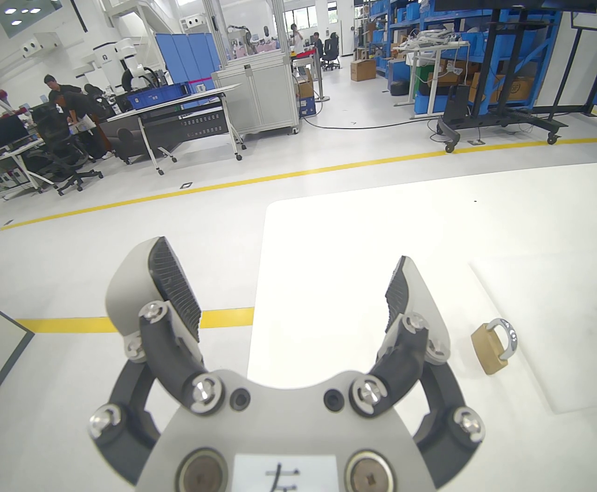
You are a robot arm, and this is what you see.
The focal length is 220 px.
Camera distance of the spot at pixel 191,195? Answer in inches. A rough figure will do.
88 in.
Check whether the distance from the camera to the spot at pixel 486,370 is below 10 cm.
No.
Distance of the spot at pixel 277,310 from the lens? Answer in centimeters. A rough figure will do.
32 cm.
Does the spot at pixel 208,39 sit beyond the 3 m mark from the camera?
Yes.
